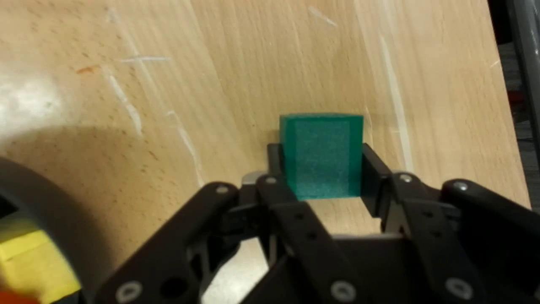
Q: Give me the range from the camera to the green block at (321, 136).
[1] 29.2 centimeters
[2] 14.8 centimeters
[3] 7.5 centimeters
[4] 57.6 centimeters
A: 2
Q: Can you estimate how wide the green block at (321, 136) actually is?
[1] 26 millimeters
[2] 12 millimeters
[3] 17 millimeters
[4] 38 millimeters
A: 4
